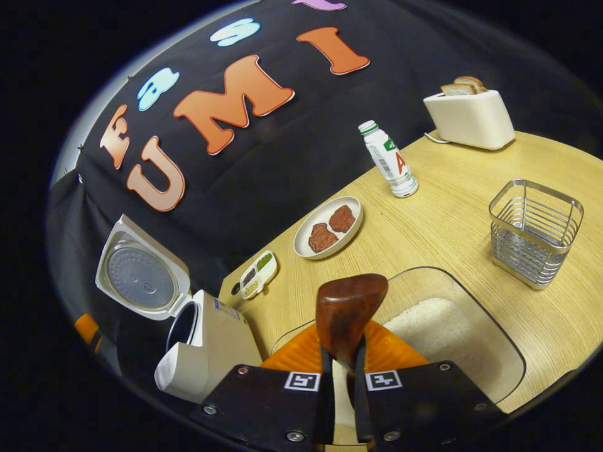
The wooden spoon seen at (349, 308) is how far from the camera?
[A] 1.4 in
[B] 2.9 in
B
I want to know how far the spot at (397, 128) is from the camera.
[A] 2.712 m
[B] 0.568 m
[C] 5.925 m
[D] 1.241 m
B
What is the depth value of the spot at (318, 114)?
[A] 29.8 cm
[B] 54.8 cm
B
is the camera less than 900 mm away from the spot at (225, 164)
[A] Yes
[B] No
A
